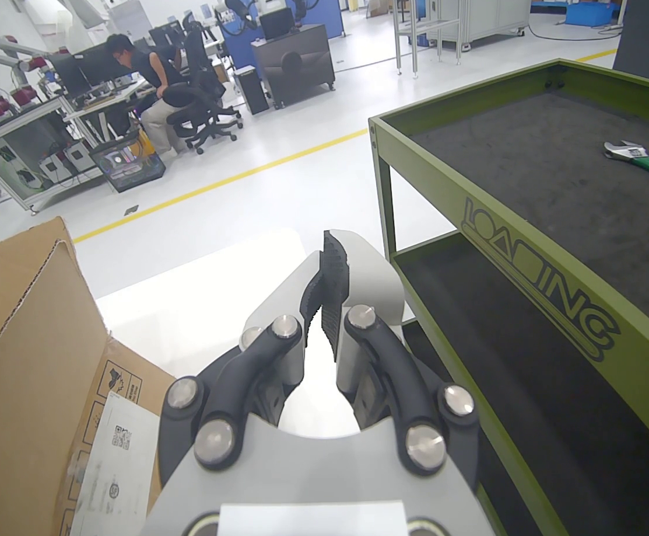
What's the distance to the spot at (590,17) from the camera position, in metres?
around 2.530 metres

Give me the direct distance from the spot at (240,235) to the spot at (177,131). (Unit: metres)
around 1.780 metres

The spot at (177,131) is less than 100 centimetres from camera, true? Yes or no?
no

